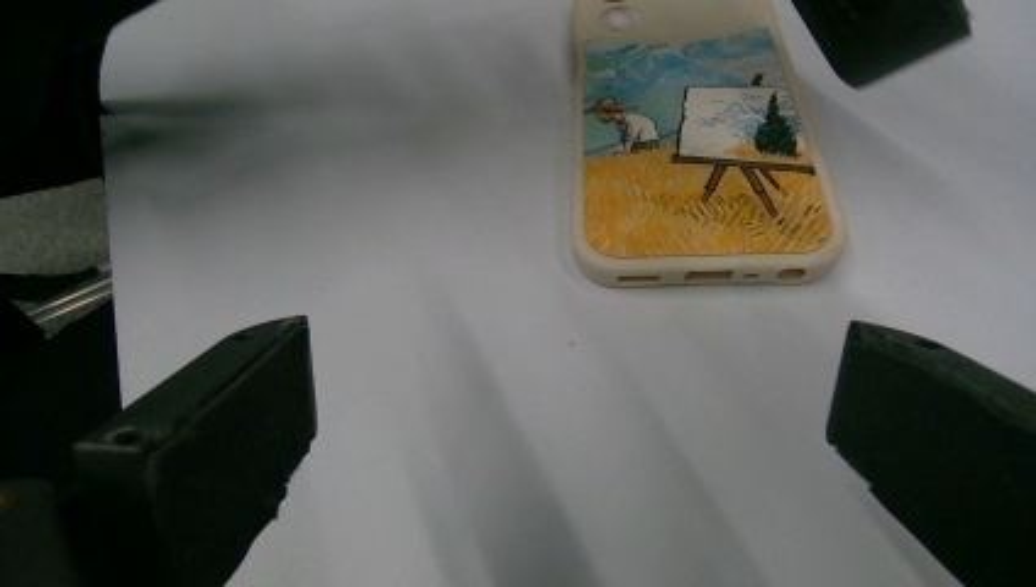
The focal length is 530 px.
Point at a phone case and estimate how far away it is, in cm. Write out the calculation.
Location: (707, 201)
Edges: (575, 143), (817, 143)
Size in the image = 817 - 575 = 242 px
True size ≈ 8.0 cm
Distance = focal length × true size / size in the image = 530 × 8.0 / 242 = 17.5 cm
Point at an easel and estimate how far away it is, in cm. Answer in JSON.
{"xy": [763, 167], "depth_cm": 16.9}
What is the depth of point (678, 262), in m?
0.158
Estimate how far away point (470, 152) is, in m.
0.211
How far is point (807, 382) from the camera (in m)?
0.143
